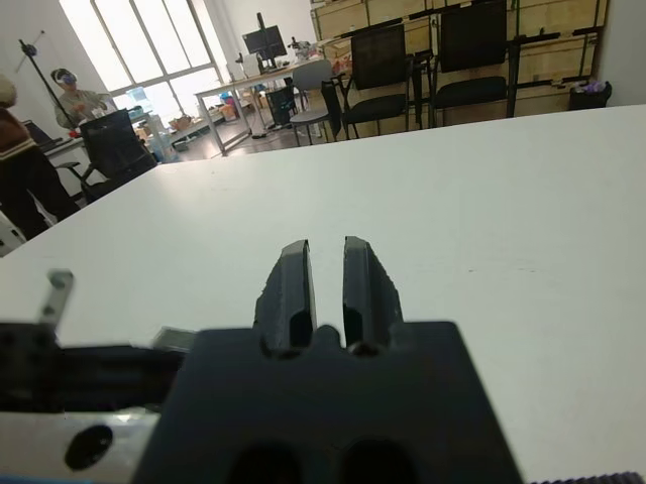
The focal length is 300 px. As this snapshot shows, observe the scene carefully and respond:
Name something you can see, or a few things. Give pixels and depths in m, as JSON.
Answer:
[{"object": "white tabletop", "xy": [486, 193], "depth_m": 0.375}, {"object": "monitor", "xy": [259, 41], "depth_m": 3.444}]

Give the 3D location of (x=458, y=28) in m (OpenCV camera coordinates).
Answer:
(0.902, -1.659, 2.135)

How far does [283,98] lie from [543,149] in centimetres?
384.1

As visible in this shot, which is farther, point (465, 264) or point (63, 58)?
point (63, 58)

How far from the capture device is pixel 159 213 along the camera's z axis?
60.2 centimetres

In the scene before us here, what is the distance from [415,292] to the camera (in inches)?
10.42

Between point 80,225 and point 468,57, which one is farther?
point 468,57

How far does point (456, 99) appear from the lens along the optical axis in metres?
2.15

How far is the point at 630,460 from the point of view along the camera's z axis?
13.9 cm

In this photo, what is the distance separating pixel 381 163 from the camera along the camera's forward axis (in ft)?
1.76

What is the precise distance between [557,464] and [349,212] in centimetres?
33.0

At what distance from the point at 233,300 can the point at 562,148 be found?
1.596 ft

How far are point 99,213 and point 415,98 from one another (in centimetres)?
234.6

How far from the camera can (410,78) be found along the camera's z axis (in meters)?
2.35

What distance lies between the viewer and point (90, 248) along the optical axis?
0.53 meters

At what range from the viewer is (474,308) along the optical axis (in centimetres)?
23.7

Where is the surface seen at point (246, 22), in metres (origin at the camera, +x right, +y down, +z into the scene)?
(-1.170, -3.188, 4.005)

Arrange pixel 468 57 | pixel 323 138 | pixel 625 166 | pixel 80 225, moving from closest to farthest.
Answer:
pixel 625 166
pixel 80 225
pixel 468 57
pixel 323 138
